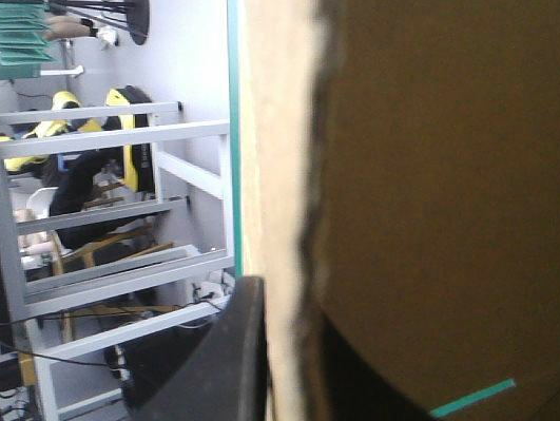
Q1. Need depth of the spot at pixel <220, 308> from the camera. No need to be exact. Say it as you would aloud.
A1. Seven feet.

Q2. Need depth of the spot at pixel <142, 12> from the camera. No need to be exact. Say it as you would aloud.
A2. Ten feet.

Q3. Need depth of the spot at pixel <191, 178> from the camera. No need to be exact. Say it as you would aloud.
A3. Eight feet.

